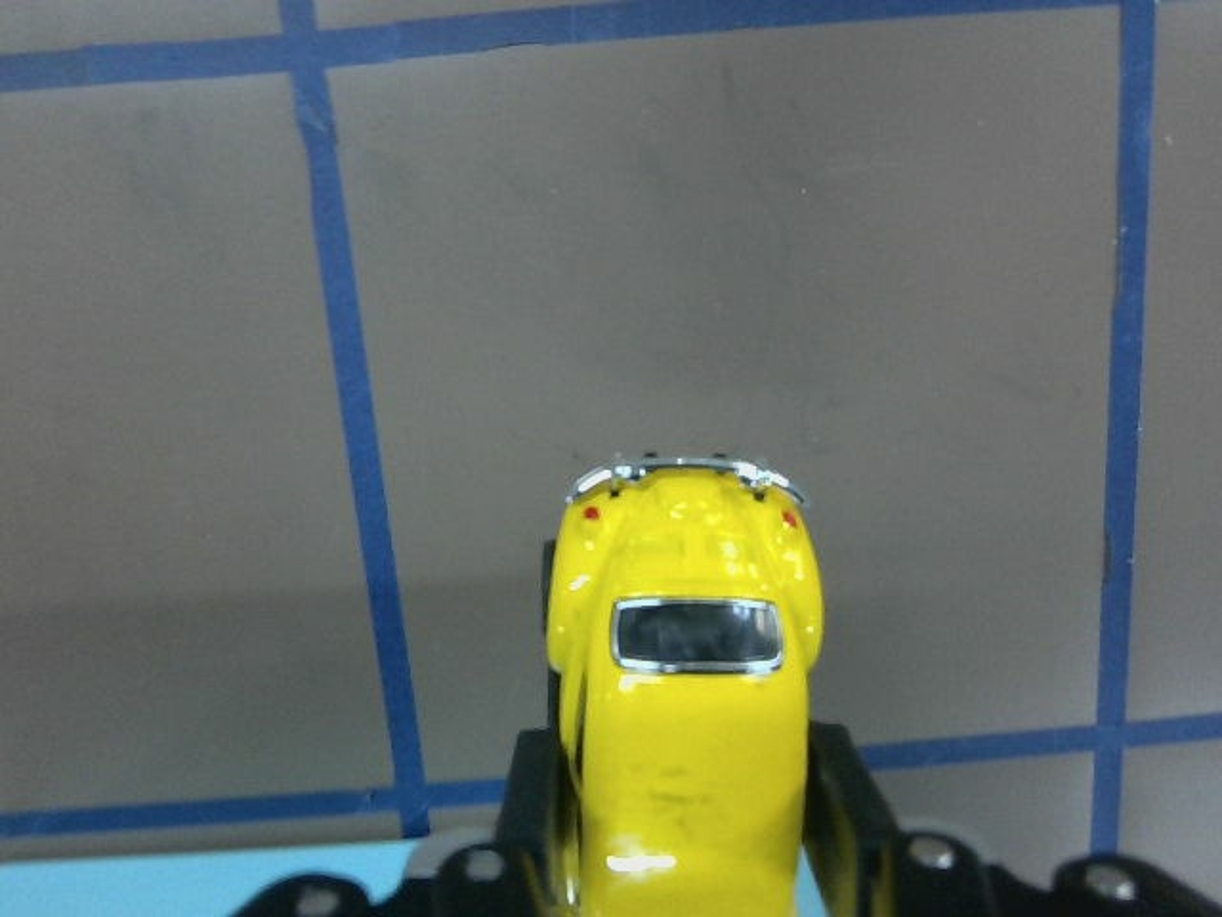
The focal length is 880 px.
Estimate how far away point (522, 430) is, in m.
0.275
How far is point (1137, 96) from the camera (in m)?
0.258
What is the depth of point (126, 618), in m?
0.285
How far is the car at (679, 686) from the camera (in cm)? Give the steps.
Actual size ≈ 4.4 cm
Edges: (558, 686), (806, 686)
Apparent size = 806 - 558 = 248 px
Depth = focal length × actual size / apparent size = 880 × 4.4 / 248 = 15.6 cm
